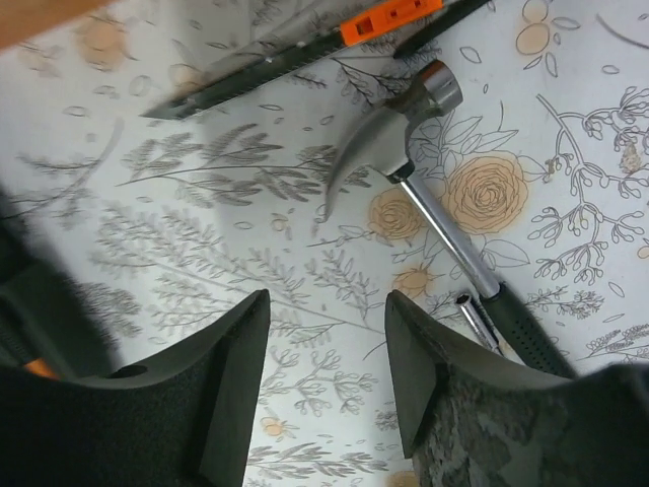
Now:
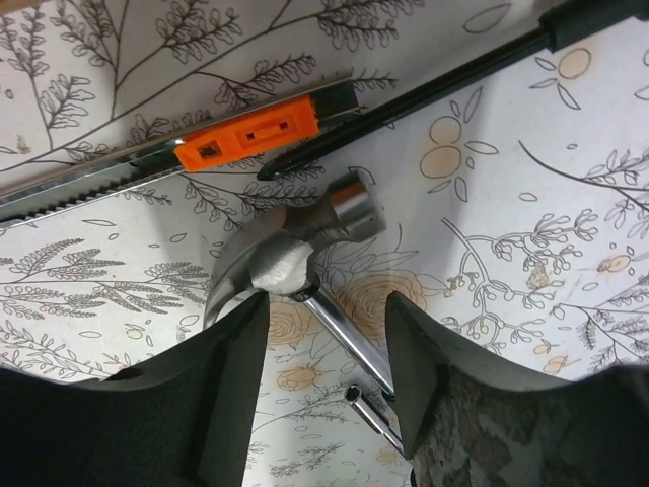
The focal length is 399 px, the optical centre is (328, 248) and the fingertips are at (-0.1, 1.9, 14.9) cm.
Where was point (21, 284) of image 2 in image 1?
[204, 170]
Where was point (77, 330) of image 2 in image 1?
[234, 221]
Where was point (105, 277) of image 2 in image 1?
[266, 162]
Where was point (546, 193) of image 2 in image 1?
[626, 65]
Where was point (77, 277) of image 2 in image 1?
[245, 162]
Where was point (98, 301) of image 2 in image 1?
[256, 188]
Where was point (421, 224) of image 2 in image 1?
[519, 102]
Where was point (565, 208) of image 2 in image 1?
[645, 80]
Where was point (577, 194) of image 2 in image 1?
out of view
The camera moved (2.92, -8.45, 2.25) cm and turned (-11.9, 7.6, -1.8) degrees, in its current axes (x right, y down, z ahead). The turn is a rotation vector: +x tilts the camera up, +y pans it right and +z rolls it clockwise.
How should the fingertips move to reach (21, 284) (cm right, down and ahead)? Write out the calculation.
Match in image 1: (204, 170)
Lens distortion: small
Corrected for the turn = (204, 170) rotated by (11.9, -7.6, 1.8) degrees = (136, 66)
Disparity in y = 66 - 284 = -218 px
Pixels from centre = 66 - 248 = -182 px
Depth = (focal length × move down - pixels from centre × move ahead) / disparity = (399 × (-8.45) - (-182) × 2.25) / (-218) = (-3371.55 - (-409.5)) / (-218) = -2962.05 / (-218) = 13.6 cm
Right of the camera ≈ -10.6 cm
Down from the camera ≈ 1.3 cm
Offset = (right, down, depth) - fingertips = (-10.6, 1.3, 13.6) - (-0.1, 1.9, 14.9) = (-10.5, -0.6, -1.3) cm
Between the fingers? no
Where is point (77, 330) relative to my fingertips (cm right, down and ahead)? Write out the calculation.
Match in image 1: (234, 221)
Lens distortion: small
Corrected for the turn = (234, 221) rotated by (11.9, -7.6, 1.8) degrees = (173, 128)
Disparity in y = 128 - 330 = -202 px
Pixels from centre = 128 - 248 = -120 px
Depth = (focal length × move down - pixels from centre × move ahead) / disparity = (399 × (-8.45) - (-120) × 2.25) / (-202) = (-3371.55 - (-270)) / (-202) = -3101.55 / (-202) = 15.4 cm
Right of the camera = (x - centre x) × depth / focal length = (77 - 328) × 15.4 / 399 = -9.7 cm
Down from the camera = (y - centre y) × depth / focal length = (330 - 248) × 15.4 / 399 = 3.2 cm
Offset = (right, down, depth) - fingertips = (-9.7, 3.2, 15.4) - (-0.1, 1.9, 14.9) = (-9.6, 1.3, 0.5) cm
Between the fingers? no
